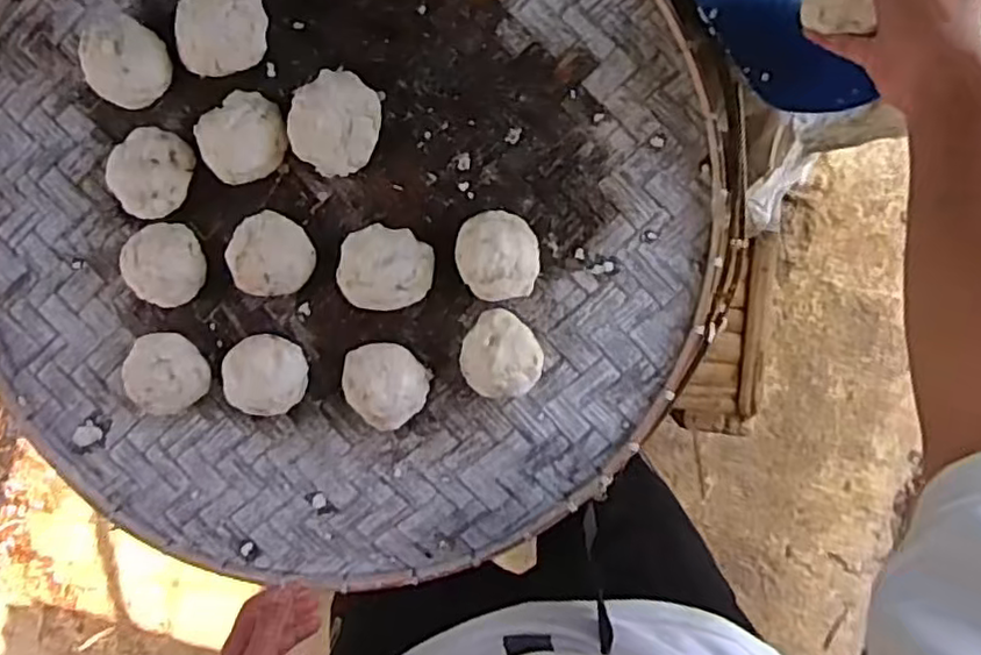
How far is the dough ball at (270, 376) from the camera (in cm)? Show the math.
Edge pixels: (221, 375), (308, 375)
Physical size ~ 8.2 cm
Size in the image = 308 - 221 = 87 px
Focal length ~ 730 px
Distance from the camera = focal length * physical size / size in the image = 730 * 8.2 / 87 = 68.8 cm
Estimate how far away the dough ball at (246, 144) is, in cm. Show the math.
Edge pixels: (240, 90), (240, 185)
Physical size ~ 8.8 cm
Size in the image = 185 - 90 = 95 px
Distance from the camera = focal length * physical size / size in the image = 730 * 8.8 / 95 = 67.6 cm
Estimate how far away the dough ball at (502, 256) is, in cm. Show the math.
Edge pixels: (495, 210), (495, 303)
Physical size ~ 8.2 cm
Size in the image = 303 - 210 = 93 px
Distance from the camera = focal length * physical size / size in the image = 730 * 8.2 / 93 = 64.4 cm
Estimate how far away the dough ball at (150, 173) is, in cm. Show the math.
Edge pixels: (150, 126), (150, 220)
Physical size ~ 8.9 cm
Size in the image = 220 - 126 = 94 px
Distance from the camera = focal length * physical size / size in the image = 730 * 8.9 / 94 = 69.1 cm
